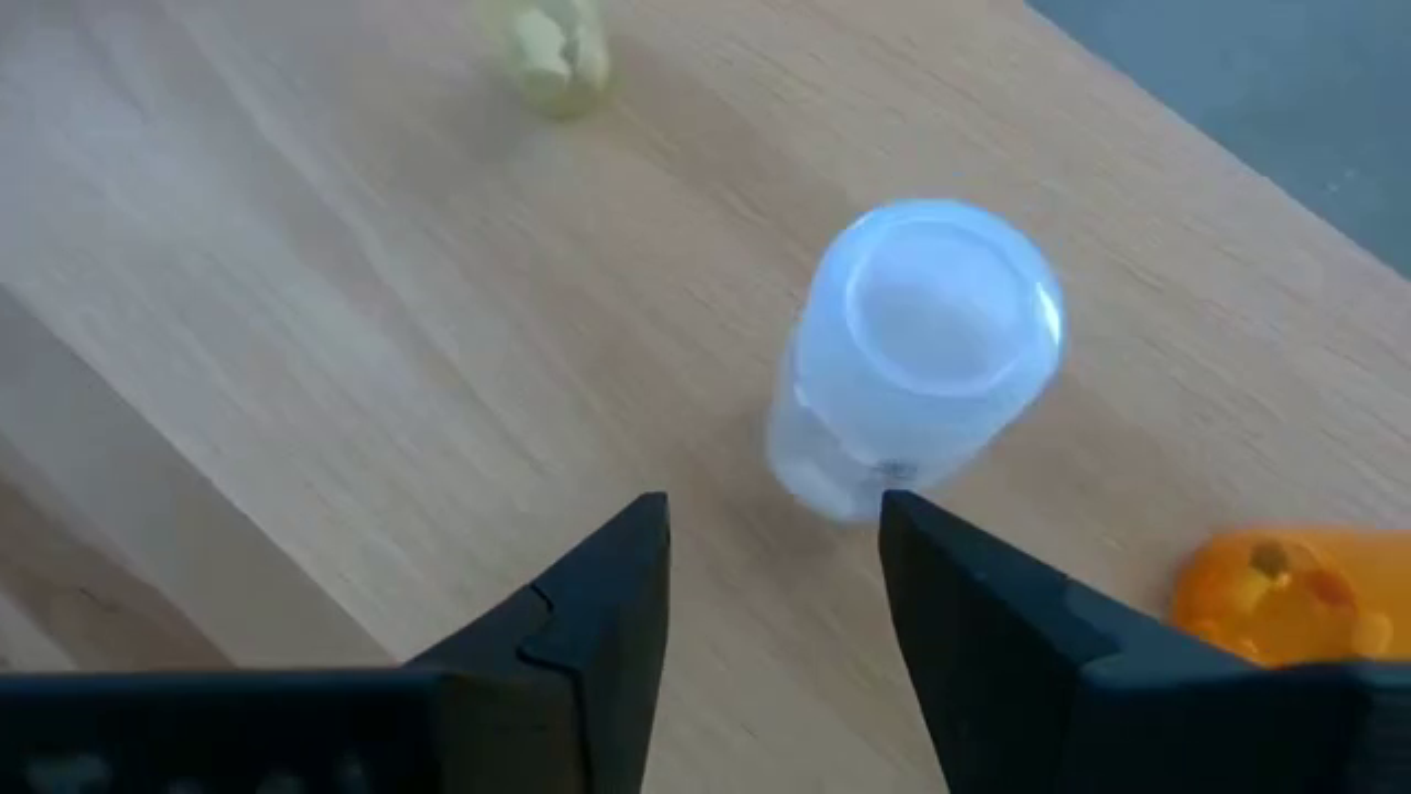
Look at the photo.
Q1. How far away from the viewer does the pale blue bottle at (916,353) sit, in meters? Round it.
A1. The pale blue bottle at (916,353) sits about 0.09 m away.

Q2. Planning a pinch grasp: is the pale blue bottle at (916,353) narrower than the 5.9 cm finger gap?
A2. Yes

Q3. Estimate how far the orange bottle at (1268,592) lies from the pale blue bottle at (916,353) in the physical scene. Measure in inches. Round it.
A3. Best guess: 4 in.

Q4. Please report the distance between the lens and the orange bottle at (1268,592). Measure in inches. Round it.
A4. Depth: 5 in.

